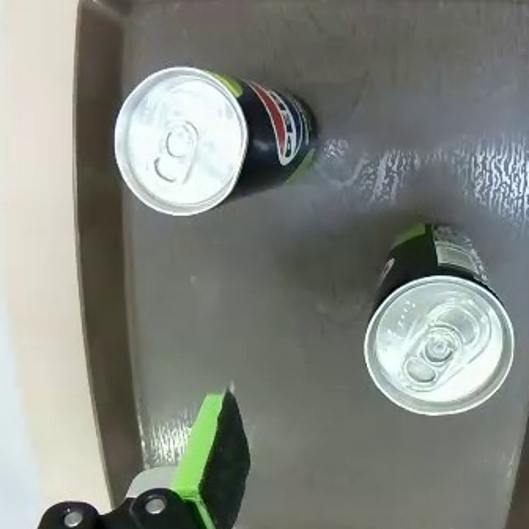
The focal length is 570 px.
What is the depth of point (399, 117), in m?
0.295
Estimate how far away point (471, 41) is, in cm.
28.3
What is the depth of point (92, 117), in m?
0.303
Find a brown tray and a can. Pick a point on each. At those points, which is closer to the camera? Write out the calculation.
Brown tray: pixel (452, 77), depth ~ 28.8 cm
Can: pixel (203, 137), depth ~ 19.0 cm
Compare the depths: 19.0 < 28.8
Closer: can
